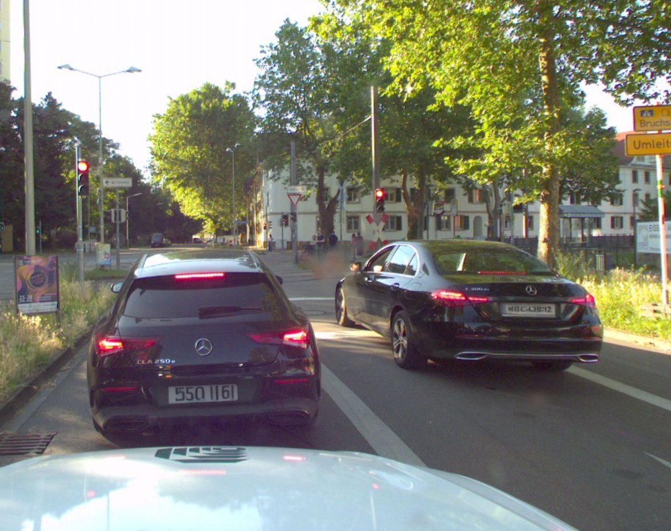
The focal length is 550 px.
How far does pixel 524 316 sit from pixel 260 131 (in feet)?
134

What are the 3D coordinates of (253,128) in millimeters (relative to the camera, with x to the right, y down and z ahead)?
(-7623, -11934, 48448)

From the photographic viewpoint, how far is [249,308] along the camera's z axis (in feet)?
12.5

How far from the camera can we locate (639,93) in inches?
810

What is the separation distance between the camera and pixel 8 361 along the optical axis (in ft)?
17.4

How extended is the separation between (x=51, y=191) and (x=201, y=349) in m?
57.5

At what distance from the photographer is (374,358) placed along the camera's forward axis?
7.13 metres

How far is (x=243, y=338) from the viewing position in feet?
12.2

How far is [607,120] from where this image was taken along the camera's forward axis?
186ft

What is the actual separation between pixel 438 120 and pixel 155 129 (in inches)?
1370

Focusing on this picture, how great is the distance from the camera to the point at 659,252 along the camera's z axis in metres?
25.7

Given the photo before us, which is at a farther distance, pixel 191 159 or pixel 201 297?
pixel 191 159

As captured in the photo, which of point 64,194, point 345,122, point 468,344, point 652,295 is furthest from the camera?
point 64,194

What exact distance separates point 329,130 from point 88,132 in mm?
33695

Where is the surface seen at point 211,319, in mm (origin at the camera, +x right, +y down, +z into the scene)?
(-873, 366, 3700)

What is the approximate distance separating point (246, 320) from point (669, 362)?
596 cm

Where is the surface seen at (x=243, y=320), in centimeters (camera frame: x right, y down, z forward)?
(-65, 37, 371)

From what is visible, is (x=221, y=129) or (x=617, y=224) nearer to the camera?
(x=221, y=129)

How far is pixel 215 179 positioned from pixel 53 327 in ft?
181

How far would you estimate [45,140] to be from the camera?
52159 mm

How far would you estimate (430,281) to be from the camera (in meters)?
6.29

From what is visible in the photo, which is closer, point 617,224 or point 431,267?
point 431,267

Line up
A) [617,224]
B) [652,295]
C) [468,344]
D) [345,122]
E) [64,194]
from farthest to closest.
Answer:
[617,224], [64,194], [345,122], [652,295], [468,344]
